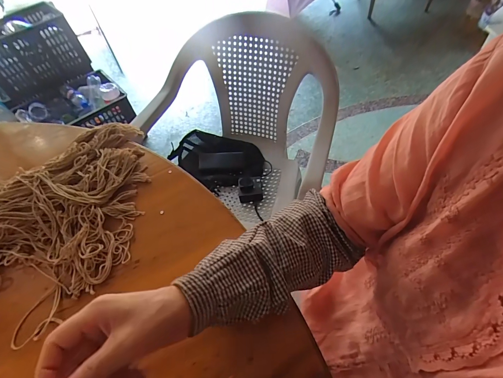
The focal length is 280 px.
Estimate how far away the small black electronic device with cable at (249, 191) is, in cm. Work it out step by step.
Edge pixels: (250, 177), (250, 202)
Real size ≈ 7.8 cm
Apparent size = 202 - 177 = 25 px
Depth = focal length * real size / apparent size = 280 * 7.8 / 25 = 87.4 cm
